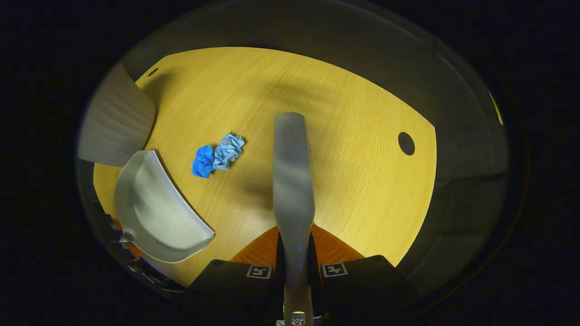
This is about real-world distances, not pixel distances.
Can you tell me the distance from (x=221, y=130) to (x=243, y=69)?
0.16m

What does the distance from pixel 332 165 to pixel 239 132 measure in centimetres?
15.5

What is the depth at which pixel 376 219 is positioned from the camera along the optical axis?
211mm

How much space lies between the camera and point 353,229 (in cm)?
20.5

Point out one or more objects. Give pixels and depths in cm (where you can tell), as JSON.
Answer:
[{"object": "broom", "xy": [293, 181]}, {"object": "dustpan", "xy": [156, 213]}, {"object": "desktop", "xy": [362, 172], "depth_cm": 21.7}, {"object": "trash", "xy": [217, 154], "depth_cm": 18.4}]

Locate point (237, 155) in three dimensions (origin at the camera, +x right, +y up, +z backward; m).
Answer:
(-0.075, 0.018, -0.193)

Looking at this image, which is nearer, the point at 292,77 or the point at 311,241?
the point at 311,241

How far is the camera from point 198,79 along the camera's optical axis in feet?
0.70

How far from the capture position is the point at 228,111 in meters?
0.21

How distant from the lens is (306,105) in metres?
0.22

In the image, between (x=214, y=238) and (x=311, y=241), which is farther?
(x=214, y=238)

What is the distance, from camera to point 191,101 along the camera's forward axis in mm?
207

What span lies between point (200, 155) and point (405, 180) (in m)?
0.36

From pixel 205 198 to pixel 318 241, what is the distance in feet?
0.59

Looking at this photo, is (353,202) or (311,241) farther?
(353,202)

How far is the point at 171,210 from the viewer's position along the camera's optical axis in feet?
0.60

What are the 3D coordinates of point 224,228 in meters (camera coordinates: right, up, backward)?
(-0.104, -0.110, -0.189)

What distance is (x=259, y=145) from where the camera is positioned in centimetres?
20.8
